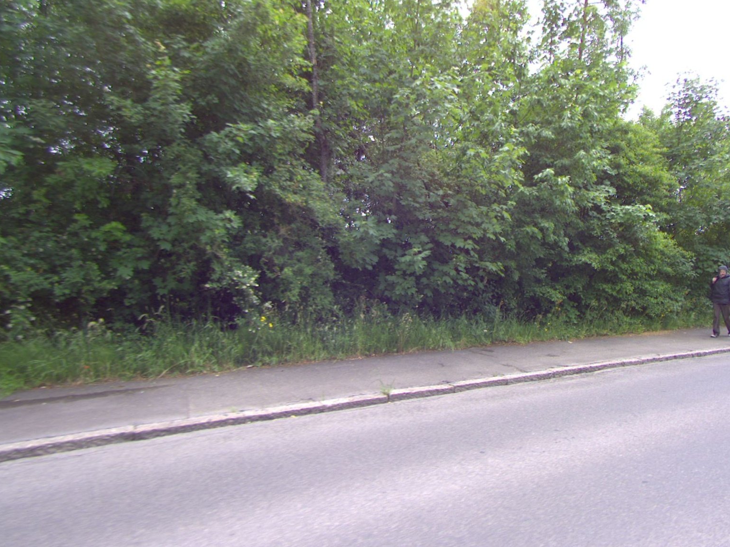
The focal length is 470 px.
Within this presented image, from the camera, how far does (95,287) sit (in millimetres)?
6401

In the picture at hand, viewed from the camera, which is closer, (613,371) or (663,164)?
(613,371)

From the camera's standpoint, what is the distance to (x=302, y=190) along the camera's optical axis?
7285 millimetres

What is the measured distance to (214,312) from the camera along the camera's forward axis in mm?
8189

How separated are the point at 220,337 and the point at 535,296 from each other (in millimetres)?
7154

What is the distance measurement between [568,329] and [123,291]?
848 cm

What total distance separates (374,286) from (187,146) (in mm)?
4113

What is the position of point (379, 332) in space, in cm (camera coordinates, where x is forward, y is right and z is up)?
(794, 25, -95)

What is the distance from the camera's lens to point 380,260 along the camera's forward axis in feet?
31.6

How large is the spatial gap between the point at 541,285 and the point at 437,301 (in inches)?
102

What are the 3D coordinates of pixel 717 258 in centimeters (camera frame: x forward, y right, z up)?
(1363, 1041, 42)

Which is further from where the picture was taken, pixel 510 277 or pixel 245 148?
pixel 510 277

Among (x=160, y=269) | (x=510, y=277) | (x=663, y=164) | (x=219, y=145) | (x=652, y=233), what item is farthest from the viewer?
(x=663, y=164)

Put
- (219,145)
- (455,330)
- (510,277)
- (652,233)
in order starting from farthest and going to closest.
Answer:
(652,233)
(510,277)
(455,330)
(219,145)

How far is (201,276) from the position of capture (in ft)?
26.1

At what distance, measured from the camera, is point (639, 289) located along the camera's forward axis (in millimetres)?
11709

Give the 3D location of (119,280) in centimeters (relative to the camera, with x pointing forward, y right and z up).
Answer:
(644, -333, -9)

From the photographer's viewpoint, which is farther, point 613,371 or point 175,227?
point 613,371

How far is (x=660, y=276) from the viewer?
12784 millimetres

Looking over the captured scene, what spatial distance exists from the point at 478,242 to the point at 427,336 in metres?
2.29

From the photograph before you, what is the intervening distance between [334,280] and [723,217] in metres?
11.2

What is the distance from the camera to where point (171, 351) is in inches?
251

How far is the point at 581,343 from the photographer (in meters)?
9.16
